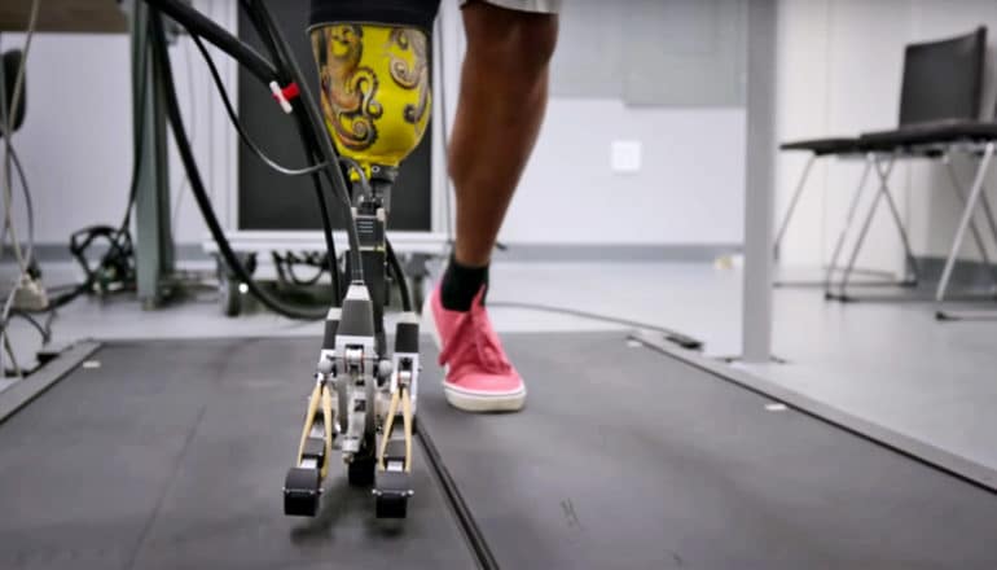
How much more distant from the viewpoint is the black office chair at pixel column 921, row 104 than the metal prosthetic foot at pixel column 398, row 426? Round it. 2.1 metres
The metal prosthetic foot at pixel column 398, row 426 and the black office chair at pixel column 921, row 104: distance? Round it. 2.5 metres
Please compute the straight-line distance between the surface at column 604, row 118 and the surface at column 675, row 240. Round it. 0.5 metres
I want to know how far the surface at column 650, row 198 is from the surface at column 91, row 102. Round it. 1.8 metres
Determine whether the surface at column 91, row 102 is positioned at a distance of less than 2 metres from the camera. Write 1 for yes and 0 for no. 0
